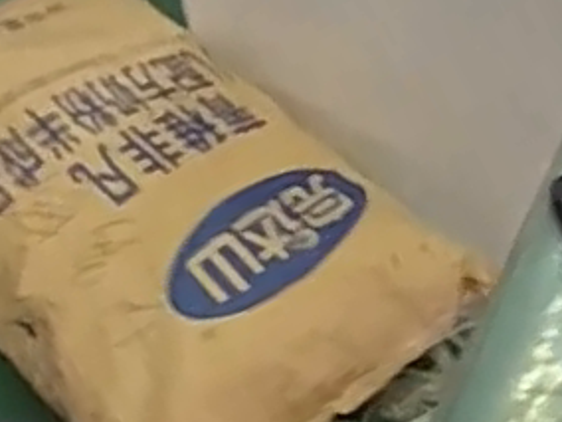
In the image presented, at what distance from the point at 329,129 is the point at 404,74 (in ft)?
0.455

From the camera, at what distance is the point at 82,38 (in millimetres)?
1489

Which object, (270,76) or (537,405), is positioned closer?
(537,405)

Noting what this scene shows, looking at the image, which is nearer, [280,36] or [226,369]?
[226,369]

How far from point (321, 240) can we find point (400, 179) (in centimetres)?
33.3

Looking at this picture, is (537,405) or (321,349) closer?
(537,405)

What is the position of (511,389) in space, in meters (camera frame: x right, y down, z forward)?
(0.108, 0.084, 0.549)

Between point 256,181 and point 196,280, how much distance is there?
0.141 meters

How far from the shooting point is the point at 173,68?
1461 mm

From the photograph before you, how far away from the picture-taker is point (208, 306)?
1228 mm

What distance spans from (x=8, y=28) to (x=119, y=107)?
250mm

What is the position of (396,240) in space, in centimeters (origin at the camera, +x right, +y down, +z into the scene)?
(12.6, 3.3, 128.5)

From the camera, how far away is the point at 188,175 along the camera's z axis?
4.326ft

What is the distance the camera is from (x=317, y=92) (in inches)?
61.94

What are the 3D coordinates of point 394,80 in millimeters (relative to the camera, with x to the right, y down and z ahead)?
(148, -171, 1528)

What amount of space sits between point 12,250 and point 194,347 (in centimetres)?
23.8

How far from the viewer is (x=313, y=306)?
1240 mm

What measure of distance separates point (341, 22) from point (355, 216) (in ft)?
1.061

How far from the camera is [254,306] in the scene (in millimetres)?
1225

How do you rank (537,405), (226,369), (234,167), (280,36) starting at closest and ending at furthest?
1. (537,405)
2. (226,369)
3. (234,167)
4. (280,36)

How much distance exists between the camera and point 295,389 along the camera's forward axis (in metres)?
1.249

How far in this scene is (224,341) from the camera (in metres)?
1.207

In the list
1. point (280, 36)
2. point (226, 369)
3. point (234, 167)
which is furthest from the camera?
point (280, 36)
